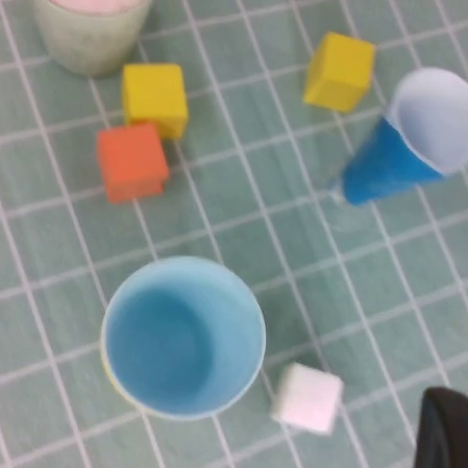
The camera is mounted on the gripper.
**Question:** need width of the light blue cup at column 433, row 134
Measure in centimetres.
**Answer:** 4.8 centimeters

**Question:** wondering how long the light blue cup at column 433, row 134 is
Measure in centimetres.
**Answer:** 7.6 centimeters

